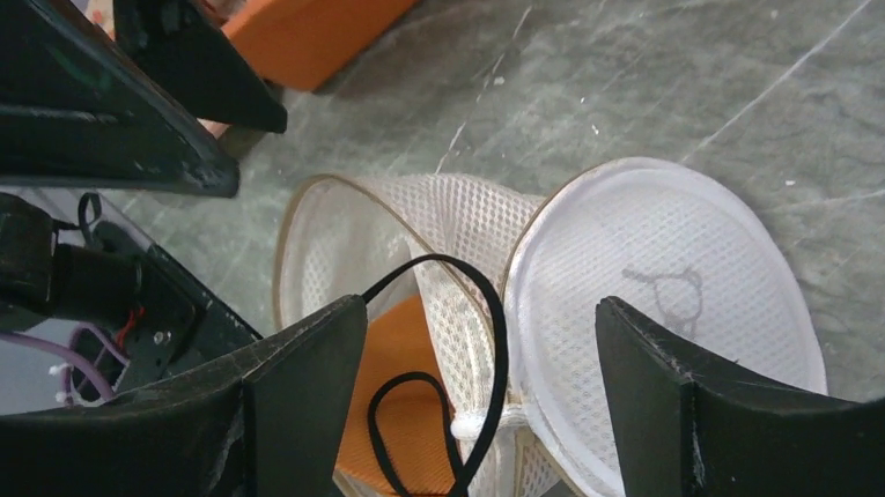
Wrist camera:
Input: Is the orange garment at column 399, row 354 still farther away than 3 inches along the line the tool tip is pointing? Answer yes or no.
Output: no
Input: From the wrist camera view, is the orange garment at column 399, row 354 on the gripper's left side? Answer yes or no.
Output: yes
